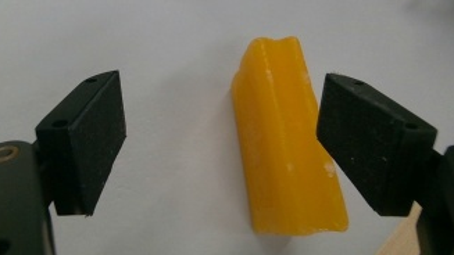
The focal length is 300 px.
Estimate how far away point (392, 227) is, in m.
0.206
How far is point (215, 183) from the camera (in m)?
0.202
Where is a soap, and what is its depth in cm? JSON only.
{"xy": [296, 200], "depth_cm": 14.0}
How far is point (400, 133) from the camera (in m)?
0.072
